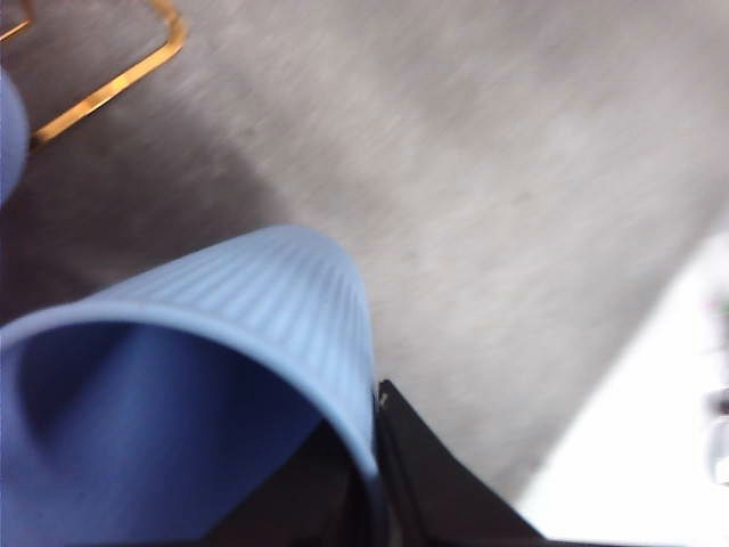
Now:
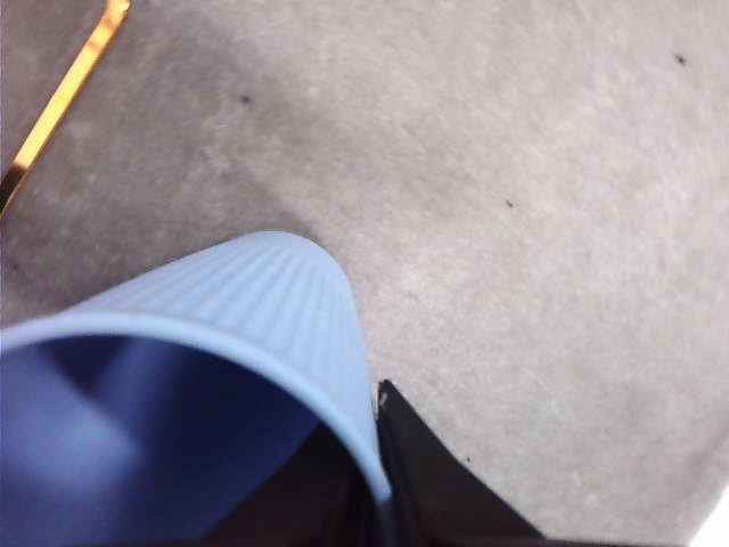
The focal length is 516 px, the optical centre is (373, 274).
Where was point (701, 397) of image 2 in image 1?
[503, 429]
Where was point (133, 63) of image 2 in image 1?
[174, 85]
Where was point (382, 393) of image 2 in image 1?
on the gripper
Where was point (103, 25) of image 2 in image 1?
[160, 53]
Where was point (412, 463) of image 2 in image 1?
on the gripper
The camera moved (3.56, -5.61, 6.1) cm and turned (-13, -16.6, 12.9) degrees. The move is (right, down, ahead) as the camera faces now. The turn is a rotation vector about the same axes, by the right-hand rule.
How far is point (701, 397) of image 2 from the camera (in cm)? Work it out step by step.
In image 1: (503, 429)
Lens distortion: small
Corrected for the turn = (503, 429) rotated by (13, 16.6, -12.9) degrees = (693, 266)
Parallax in y = 266 - 397 = -131 px
Pixels from centre = 266 - 274 = -8 px
Depth = (focal length * move down - pixels from centre * move ahead) / parallax = (516 * (-5.61) - (-8) * 6.1) / (-131) = (-2894.76 - (-48.8)) / (-131) = -2845.96 / (-131) = 21.7 cm
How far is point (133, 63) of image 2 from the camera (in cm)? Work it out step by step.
In image 1: (174, 85)
Lens distortion: small
Corrected for the turn = (174, 85) rotated by (13, 16.6, -12.9) degrees = (270, -3)
Parallax in x = 270 - 133 = 137 px
Pixels from centre = 270 - 373 = -103 px
Depth = (focal length * move right - pixels from centre * move ahead) / parallax = (516 * 3.56 - (-103) * 6.1) / 137 = (1836.96 - (-628.3)) / 137 = 2465.26 / 137 = 18.0 cm
